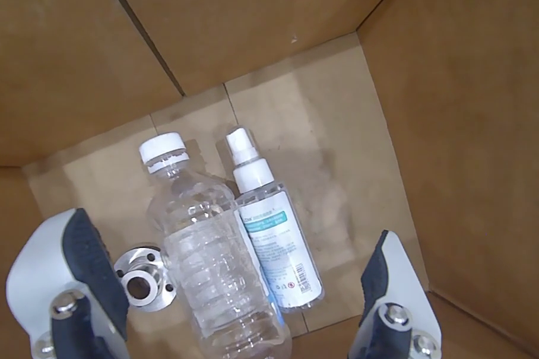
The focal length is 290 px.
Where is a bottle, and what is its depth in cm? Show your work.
Location: (266, 210)
Edges: (234, 130), (304, 308)
Span in the image = √((304 − 234)² + (308 − 130)²) = 191 px
True span ≈ 13.6 cm
Depth = focal length × true span / span in the image = 290 × 13.6 / 191 = 20.6 cm
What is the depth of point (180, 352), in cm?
25.6
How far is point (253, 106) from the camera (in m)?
0.228
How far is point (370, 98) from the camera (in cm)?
22.8
